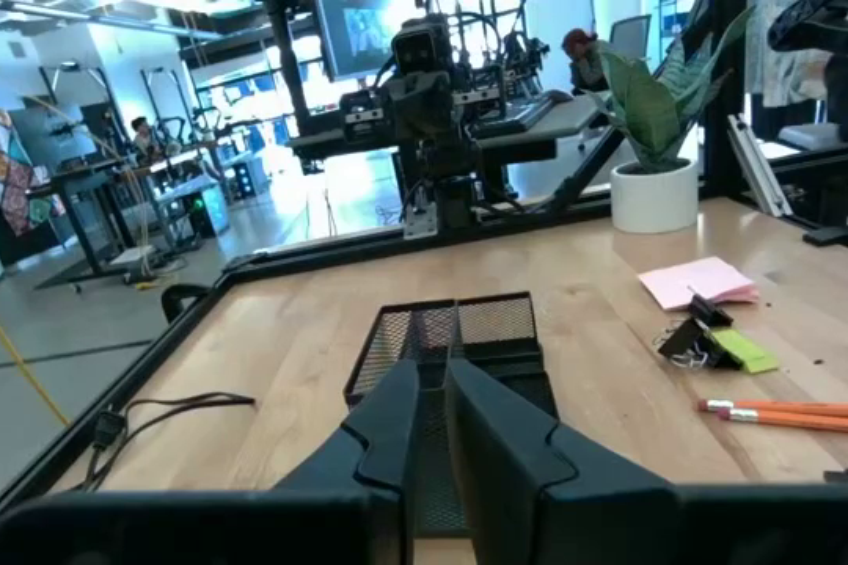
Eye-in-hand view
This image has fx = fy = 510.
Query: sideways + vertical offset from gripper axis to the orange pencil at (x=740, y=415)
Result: 215 mm right, then 127 mm down
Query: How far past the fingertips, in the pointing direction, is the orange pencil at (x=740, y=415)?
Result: 173 mm
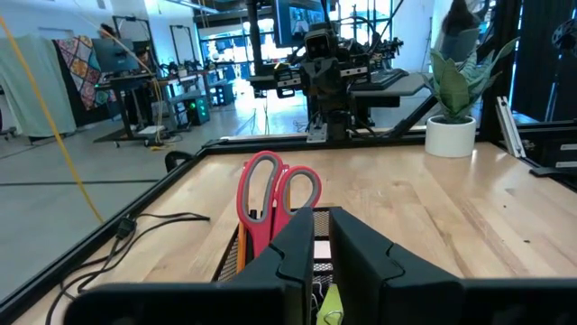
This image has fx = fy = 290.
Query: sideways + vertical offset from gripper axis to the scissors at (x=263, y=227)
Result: 33 mm left, then 76 mm down
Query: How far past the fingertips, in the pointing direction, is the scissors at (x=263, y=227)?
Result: 115 mm
